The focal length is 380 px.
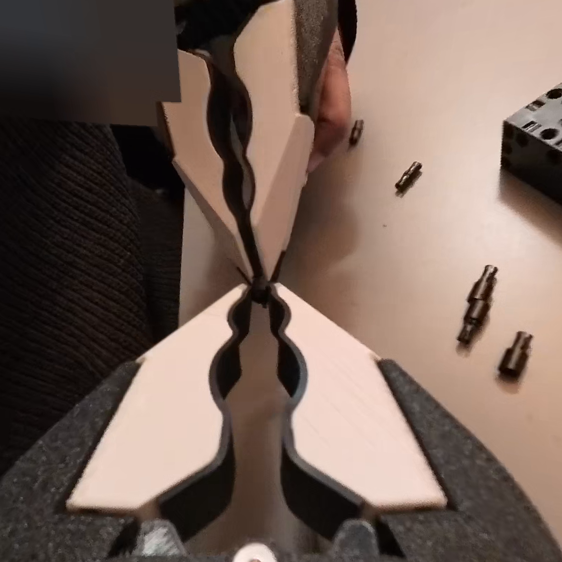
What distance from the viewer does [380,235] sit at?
0.198 metres

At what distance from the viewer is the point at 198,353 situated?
9.6cm

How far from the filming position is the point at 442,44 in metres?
0.262

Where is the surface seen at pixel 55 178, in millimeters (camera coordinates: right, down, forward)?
(-121, -53, 209)

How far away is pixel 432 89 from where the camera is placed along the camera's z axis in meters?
0.243

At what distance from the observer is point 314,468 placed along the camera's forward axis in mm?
66

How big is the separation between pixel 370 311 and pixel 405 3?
0.826ft

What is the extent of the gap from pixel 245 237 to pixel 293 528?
0.115 meters

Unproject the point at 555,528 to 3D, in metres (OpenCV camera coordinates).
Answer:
(0.082, 0.075, 0.109)

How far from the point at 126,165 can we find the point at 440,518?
329 mm

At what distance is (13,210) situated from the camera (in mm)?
189

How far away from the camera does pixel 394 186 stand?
0.212 metres

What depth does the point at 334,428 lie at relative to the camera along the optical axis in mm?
75

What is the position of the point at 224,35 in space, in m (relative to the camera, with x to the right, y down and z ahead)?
(-0.025, -0.102, 0.177)

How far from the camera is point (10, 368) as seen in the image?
0.583 ft
